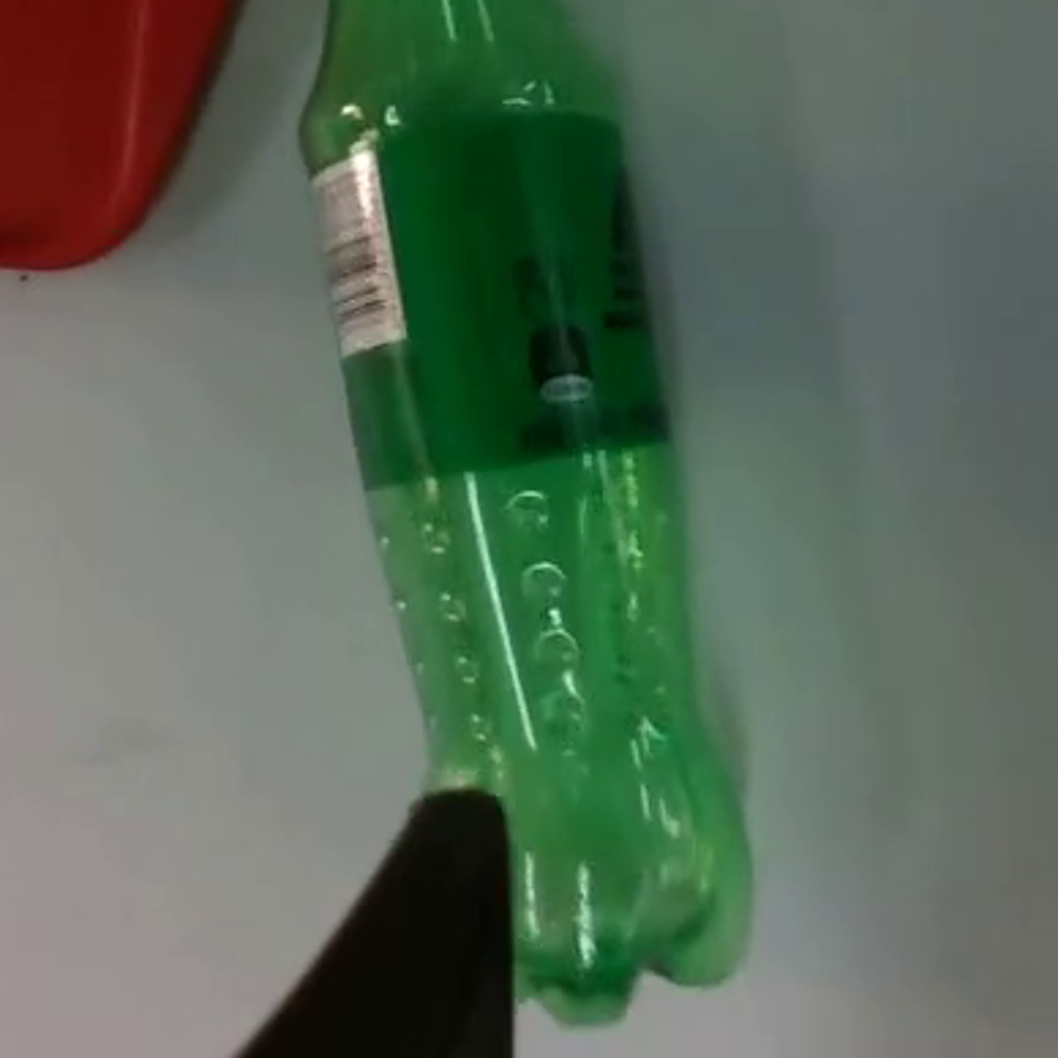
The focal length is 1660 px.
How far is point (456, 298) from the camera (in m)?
0.296
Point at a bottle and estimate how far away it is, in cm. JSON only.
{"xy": [459, 132], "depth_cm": 29.7}
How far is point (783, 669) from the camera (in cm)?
34.7
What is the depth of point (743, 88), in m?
0.350
